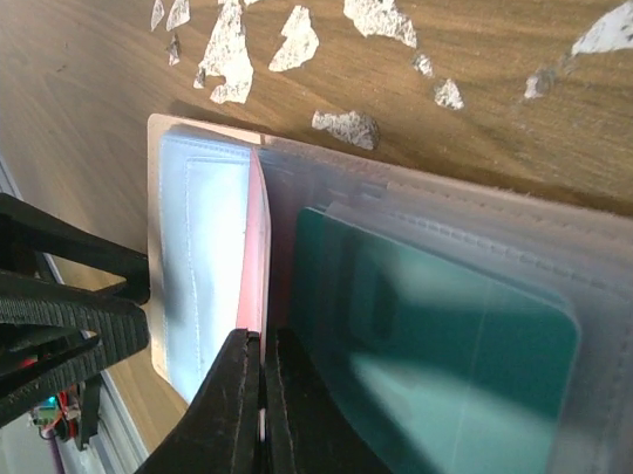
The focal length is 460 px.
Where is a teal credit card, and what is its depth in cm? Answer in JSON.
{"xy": [444, 359], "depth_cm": 8.4}
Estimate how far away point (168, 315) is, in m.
0.171
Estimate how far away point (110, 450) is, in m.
0.274
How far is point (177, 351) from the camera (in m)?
0.166
